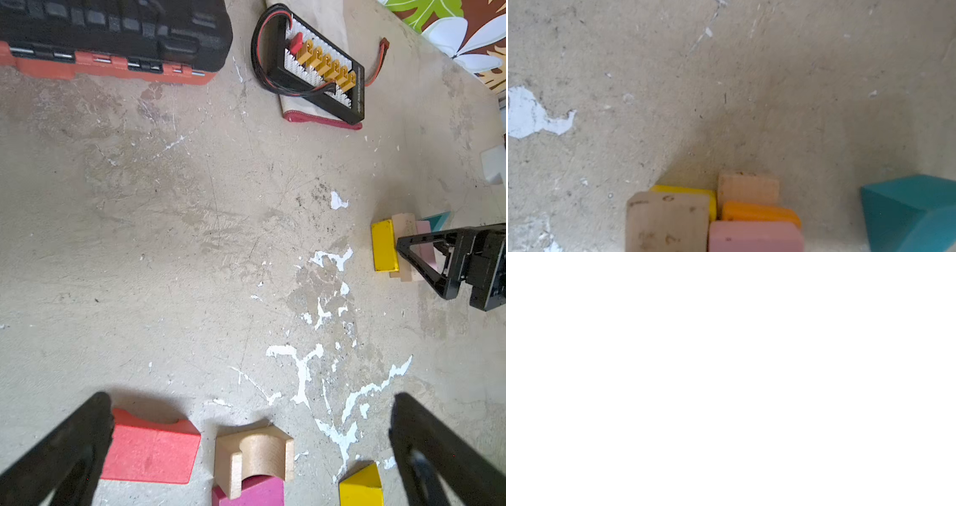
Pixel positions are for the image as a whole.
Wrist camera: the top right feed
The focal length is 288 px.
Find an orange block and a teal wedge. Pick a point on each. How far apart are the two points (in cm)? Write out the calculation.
Orange block: pixel (758, 213), depth ≈ 10.5 cm
Teal wedge: pixel (917, 225), depth ≈ 9.9 cm
Gap in the image plane ≈ 5.4 cm
Depth gap = 10.5 − 9.9 = 0.6 cm
Total distance = √(gap in the image plane² + depth gap²) = √(5.4² + 0.6²) = 5.4 cm
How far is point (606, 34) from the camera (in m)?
0.125
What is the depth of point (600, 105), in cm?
12.6
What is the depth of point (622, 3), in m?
0.125
